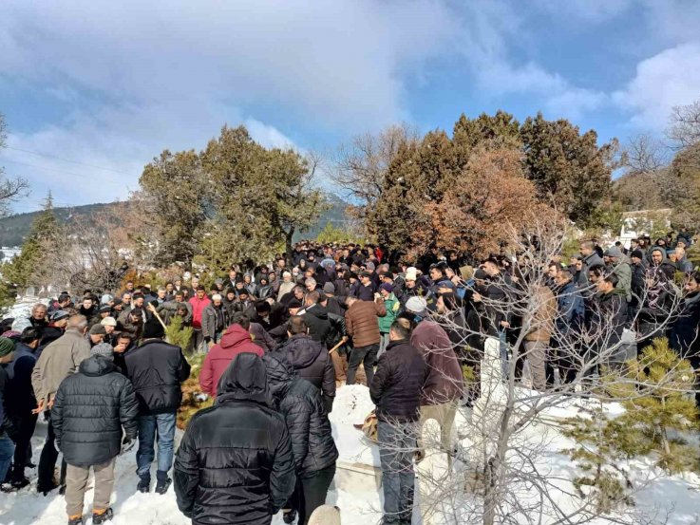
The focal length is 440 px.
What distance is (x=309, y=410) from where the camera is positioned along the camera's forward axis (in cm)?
365

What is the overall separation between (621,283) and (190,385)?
6.56 meters

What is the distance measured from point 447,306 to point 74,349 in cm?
473

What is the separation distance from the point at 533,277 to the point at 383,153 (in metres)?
26.9

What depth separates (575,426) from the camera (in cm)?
472

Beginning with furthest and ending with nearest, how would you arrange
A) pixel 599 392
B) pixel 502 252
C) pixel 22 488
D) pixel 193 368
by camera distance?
1. pixel 502 252
2. pixel 193 368
3. pixel 22 488
4. pixel 599 392

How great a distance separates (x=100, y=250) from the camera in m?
18.6

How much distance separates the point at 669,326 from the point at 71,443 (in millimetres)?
7531

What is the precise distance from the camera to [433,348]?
4316 mm

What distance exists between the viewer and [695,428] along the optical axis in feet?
14.4

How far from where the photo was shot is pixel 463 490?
10.4 ft

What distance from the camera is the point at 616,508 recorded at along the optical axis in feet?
11.0

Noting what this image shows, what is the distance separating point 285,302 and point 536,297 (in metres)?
5.55

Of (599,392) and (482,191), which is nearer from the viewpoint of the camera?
(599,392)

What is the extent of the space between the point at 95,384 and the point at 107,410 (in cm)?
27

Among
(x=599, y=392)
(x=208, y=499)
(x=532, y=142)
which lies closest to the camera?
(x=208, y=499)

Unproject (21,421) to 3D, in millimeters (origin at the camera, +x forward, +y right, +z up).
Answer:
(4883, -3643, -1769)

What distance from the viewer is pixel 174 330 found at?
709 cm

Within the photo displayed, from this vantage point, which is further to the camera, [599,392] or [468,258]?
[468,258]

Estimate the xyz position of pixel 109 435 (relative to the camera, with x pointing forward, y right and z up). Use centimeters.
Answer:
(410, -224, -161)

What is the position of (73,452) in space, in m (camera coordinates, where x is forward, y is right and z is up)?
(4.01, -2.52, -1.73)

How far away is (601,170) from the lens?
1044 inches

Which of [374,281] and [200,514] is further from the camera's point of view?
[374,281]
